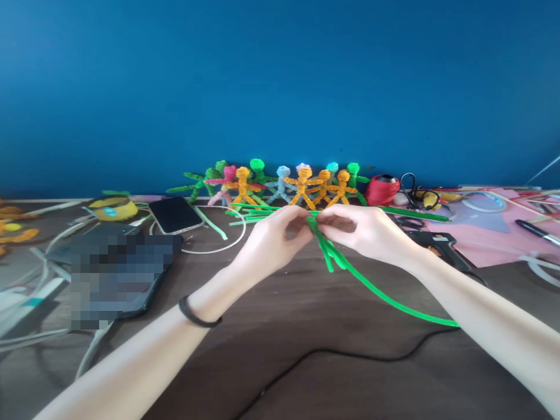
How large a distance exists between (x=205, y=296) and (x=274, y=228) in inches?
4.08

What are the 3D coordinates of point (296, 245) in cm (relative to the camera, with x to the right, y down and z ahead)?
(1.8, 5.2, 20.0)

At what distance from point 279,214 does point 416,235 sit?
289mm

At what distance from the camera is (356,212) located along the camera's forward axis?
0.184 meters

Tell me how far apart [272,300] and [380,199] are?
0.343 metres

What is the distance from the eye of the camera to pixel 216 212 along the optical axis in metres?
0.452

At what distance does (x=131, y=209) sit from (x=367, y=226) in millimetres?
475

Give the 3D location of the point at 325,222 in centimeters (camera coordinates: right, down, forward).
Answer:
(5.9, 2.1, 23.3)

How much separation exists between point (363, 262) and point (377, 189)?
0.231 m

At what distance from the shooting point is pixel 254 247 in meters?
0.197

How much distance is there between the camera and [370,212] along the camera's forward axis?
17.9 centimetres

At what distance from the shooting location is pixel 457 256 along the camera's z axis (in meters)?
0.272

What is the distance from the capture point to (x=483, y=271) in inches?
10.28

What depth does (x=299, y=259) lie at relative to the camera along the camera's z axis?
317mm

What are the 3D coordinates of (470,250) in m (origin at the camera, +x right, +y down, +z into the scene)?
(0.351, 0.099, 0.294)

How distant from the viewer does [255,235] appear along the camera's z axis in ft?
0.665

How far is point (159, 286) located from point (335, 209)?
294mm

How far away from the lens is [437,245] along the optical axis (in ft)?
0.972
